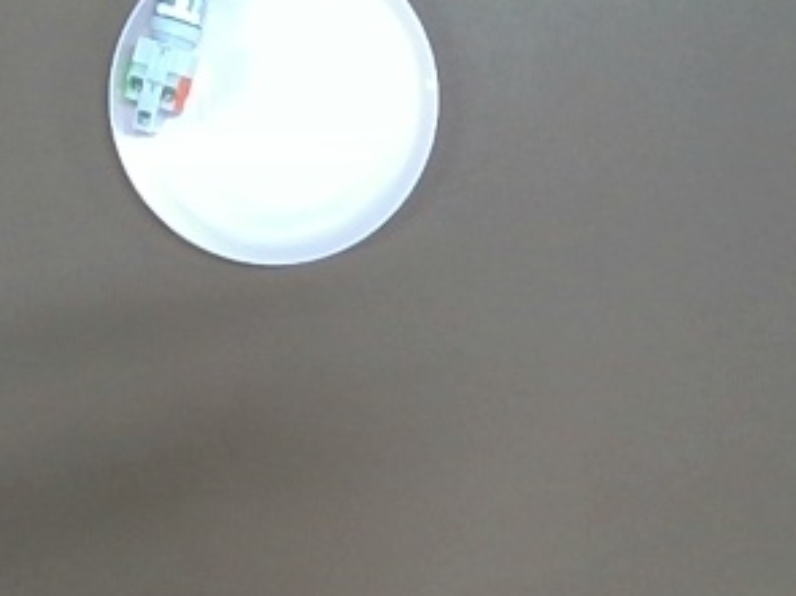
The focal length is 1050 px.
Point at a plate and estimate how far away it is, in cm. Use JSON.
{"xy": [295, 149], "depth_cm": 60.6}
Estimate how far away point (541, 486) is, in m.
0.64
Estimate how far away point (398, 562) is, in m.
0.64
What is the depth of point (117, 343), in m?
0.62
